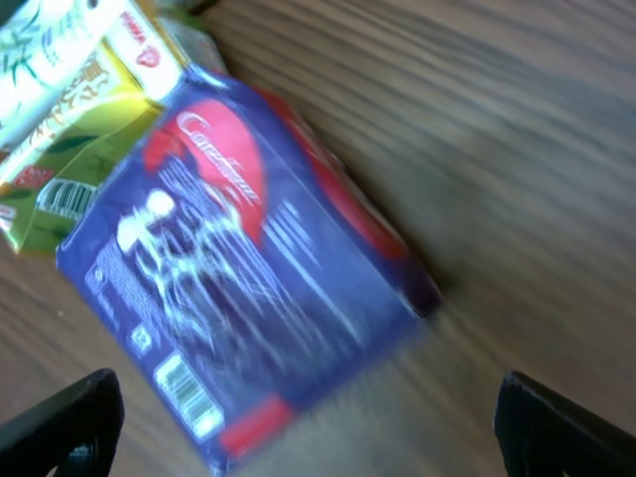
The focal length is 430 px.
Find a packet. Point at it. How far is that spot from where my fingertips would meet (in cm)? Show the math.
Where the fingertips would meet: pixel (305, 394), depth ≈ 9.5 cm
Packet: pixel (255, 285), depth ≈ 15.7 cm
Ahead = object depth − fingertip depth = 15.7 − 9.5 = 6.2 cm
Right of the fingertips ≈ -1.8 cm
Down from the fingertips ≈ -1.7 cm
Total distance = √(ahead² + right² + down²) = √(6.2² + (-1.8)² + (-1.7)²) = 6.7 cm
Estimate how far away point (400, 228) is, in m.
0.194
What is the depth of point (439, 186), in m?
0.187
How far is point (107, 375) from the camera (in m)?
0.090
